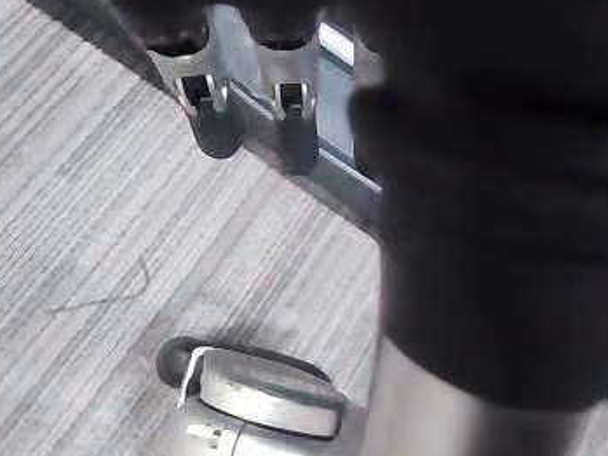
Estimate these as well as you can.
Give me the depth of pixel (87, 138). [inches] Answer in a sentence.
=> Pixel (87, 138) has a depth from the camera of 24.5 inches.
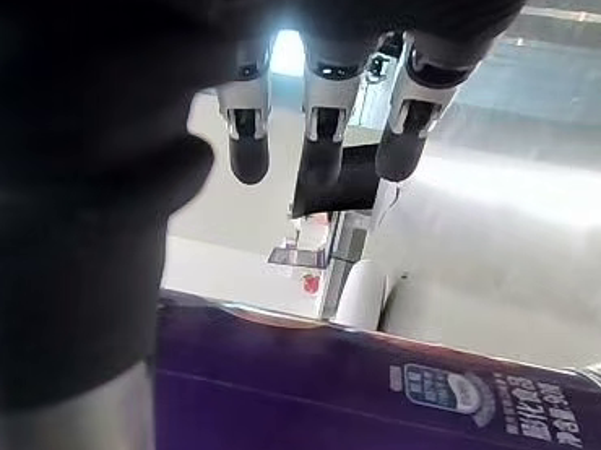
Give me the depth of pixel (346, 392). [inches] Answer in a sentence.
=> Pixel (346, 392) has a depth from the camera of 3.5 inches.
